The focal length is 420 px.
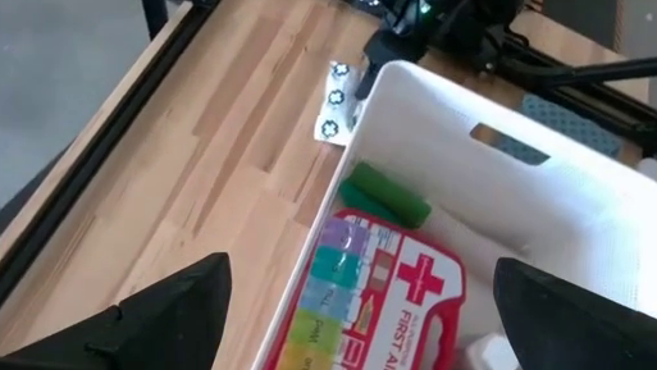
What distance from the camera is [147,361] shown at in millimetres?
65

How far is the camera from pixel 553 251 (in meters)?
0.48

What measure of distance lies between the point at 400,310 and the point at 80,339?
388 mm

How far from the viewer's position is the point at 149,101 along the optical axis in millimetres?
547

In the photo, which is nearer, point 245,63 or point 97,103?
point 245,63

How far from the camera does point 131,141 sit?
1.711 feet

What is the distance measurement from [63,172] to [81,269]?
0.377 ft

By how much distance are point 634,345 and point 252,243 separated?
1.522 feet

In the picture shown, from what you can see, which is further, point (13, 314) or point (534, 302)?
point (13, 314)

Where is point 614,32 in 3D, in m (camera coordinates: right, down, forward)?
(1.424, -0.759, 2.072)

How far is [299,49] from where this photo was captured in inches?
24.82

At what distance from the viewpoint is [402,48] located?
1.558ft

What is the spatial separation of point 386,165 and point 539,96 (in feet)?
1.23

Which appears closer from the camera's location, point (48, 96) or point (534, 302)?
point (534, 302)

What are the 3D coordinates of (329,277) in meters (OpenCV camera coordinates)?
(0.001, 0.088, 0.392)

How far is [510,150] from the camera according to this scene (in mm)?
414

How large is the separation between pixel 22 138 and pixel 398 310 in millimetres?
1422

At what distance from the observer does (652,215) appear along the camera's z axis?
37.3 centimetres

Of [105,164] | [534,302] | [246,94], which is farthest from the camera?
[246,94]

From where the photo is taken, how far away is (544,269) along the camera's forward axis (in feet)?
1.59

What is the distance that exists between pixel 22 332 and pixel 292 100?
418mm

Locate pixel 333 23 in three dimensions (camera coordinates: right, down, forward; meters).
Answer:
(0.008, -0.253, 0.664)

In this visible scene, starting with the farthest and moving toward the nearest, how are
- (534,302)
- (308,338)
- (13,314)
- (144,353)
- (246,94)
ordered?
(246,94) > (13,314) > (308,338) > (534,302) > (144,353)
